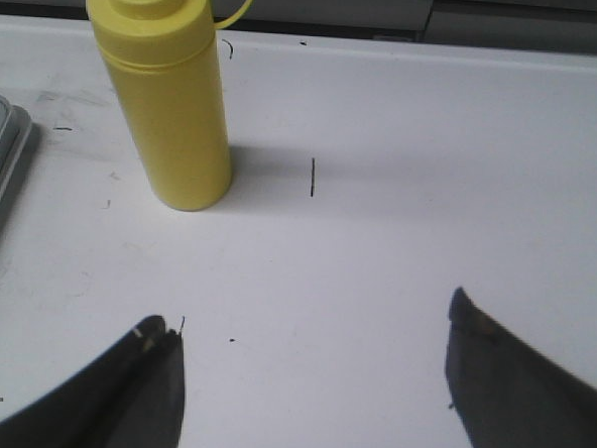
- farther from camera (the surface at x=468, y=416 vs the surface at x=206, y=241): the surface at x=206, y=241
- the surface at x=568, y=268 vs the surface at x=147, y=127 farther: the surface at x=568, y=268
- distance between the surface at x=364, y=249 and the surface at x=568, y=268: 5.9 inches
- measured depth of the surface at x=147, y=198: 15.1 inches
